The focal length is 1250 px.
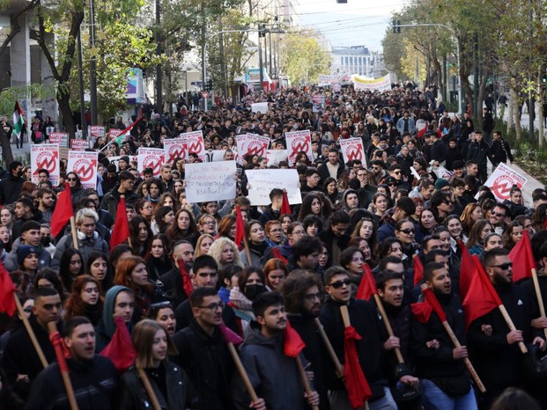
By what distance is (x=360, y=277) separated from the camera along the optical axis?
8894 millimetres

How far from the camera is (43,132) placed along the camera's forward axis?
49410mm

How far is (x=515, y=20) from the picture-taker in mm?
33110

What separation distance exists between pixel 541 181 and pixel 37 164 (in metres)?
13.4

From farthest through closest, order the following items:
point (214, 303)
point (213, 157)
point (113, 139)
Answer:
point (113, 139), point (213, 157), point (214, 303)

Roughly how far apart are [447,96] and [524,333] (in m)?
71.8

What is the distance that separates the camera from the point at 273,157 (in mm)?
23131

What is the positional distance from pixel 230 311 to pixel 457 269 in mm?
2515

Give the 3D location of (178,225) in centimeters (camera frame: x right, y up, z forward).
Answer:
(-90, -20, 1193)

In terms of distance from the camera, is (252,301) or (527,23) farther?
(527,23)

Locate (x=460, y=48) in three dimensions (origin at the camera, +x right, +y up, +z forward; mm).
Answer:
(7588, 6354, 50775)

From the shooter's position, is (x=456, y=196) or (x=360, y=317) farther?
(x=456, y=196)

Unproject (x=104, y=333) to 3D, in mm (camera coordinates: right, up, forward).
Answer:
(-1007, -763, 7490)

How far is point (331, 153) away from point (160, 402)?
44.5 feet

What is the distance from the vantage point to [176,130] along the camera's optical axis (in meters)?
36.4

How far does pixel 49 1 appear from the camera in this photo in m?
37.8

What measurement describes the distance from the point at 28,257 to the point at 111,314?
9.53ft

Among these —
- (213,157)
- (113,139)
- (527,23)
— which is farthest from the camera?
(527,23)

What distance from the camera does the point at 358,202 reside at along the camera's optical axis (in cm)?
1492

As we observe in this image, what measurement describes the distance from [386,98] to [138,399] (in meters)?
54.3

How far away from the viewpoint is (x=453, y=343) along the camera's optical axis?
7976 mm

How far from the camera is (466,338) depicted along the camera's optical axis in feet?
27.0

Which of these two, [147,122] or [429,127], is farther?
[147,122]
